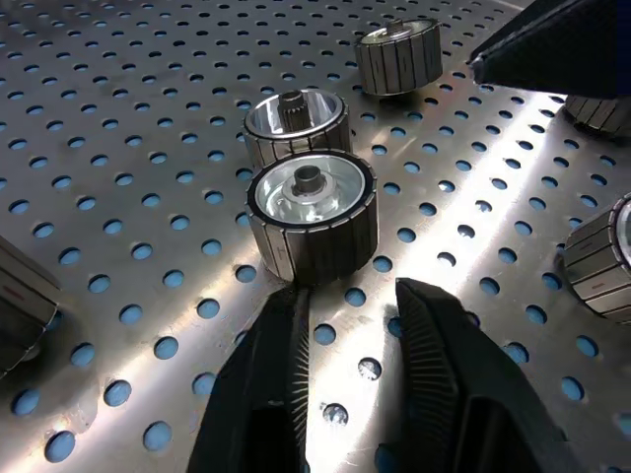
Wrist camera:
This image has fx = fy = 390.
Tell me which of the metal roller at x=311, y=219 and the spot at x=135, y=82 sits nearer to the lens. metal roller at x=311, y=219
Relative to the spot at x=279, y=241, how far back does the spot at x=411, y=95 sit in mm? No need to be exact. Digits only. 85
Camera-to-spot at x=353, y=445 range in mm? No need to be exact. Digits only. 99
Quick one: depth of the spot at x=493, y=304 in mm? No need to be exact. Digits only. 124
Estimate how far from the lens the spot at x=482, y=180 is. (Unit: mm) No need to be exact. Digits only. 158
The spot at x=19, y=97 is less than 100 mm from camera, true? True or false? False
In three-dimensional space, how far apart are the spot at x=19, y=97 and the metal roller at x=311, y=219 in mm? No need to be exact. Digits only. 172
